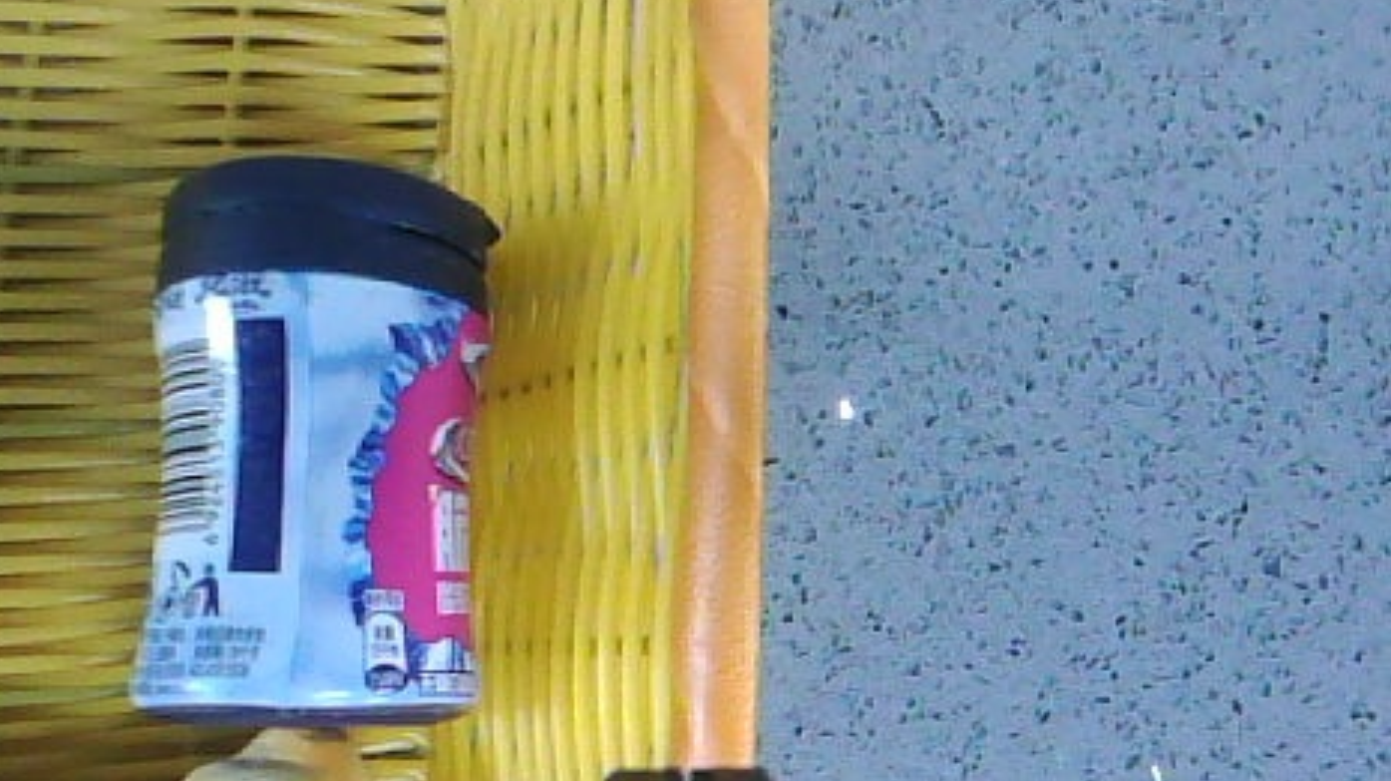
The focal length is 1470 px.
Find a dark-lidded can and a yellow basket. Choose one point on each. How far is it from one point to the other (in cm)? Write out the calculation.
Dark-lidded can: pixel (324, 477), depth ≈ 20.4 cm
Yellow basket: pixel (728, 285), depth ≈ 20.7 cm
Difference in the image plane ≈ 6.2 cm
Depth difference = 20.7 − 20.4 = 0.3 cm
Distance = √(difference in the image plane² + depth difference²) = √(6.2² + 0.3²) = 6.2 cm
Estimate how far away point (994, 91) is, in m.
0.29
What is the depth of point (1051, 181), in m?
0.29
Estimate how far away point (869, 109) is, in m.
0.28
